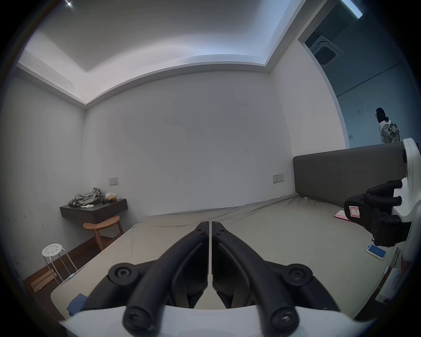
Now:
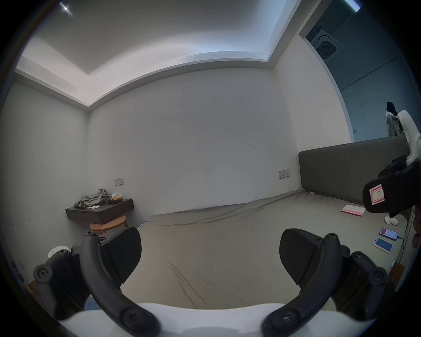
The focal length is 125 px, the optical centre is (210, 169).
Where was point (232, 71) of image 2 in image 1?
[230, 74]
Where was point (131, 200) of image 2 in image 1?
[125, 200]
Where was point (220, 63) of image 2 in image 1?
[218, 66]
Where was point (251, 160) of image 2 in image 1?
[245, 164]
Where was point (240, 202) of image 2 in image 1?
[233, 205]
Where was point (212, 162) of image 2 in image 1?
[206, 165]
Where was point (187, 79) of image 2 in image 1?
[185, 81]
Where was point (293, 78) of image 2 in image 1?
[291, 84]
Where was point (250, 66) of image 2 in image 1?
[248, 70]
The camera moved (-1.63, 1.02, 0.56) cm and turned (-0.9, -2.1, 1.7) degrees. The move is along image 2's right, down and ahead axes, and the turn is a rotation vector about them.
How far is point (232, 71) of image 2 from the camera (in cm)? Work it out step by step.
In image 1: (230, 74)
Lens distortion: too large to triangulate
Estimated depth ≈ 141.6 cm
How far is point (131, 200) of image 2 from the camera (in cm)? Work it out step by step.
In image 1: (125, 200)
Lens distortion: too large to triangulate
Estimated depth ≈ 140.2 cm
